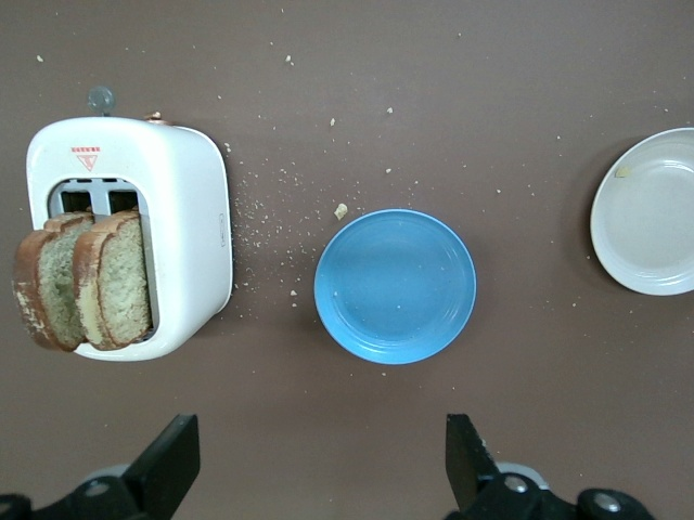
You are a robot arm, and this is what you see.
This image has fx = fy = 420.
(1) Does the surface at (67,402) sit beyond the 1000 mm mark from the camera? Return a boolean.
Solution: false
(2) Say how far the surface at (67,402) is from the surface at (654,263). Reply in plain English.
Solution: ~804 mm
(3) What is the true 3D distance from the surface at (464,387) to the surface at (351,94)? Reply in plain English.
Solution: Around 405 mm, point to point.
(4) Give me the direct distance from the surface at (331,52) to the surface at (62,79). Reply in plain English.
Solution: It's about 315 mm.
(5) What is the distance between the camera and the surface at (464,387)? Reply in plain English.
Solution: About 571 mm.
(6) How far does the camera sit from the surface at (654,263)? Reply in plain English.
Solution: Approximately 523 mm.
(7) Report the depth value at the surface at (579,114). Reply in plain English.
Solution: I'd say 488 mm.
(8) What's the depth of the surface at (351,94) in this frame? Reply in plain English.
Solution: I'd say 487 mm.
